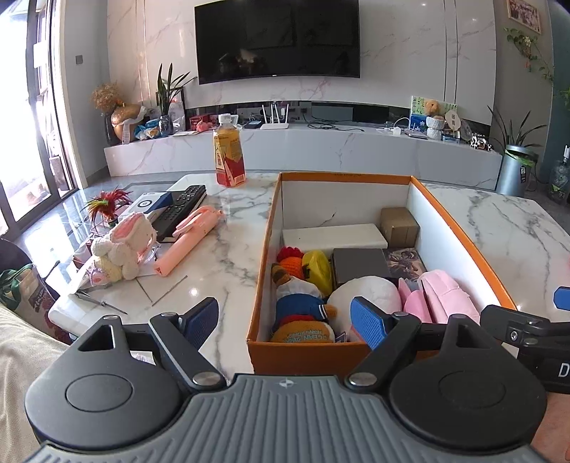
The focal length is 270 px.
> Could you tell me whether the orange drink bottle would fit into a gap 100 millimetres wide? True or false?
true
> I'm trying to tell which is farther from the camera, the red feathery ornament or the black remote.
the red feathery ornament
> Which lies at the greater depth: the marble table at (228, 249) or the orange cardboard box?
the marble table
